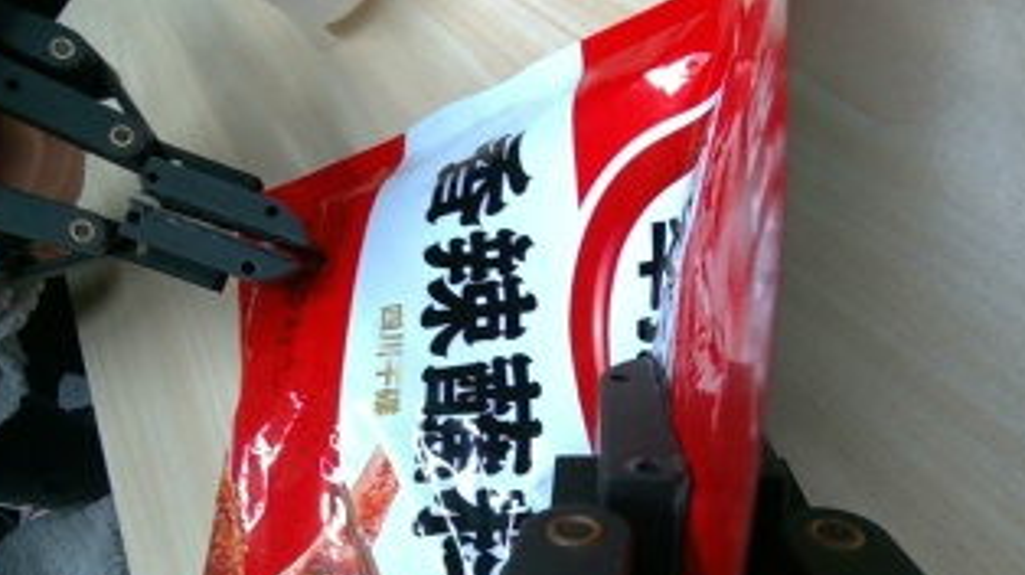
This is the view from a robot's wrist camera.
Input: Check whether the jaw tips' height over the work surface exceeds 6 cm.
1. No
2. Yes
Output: 1. No
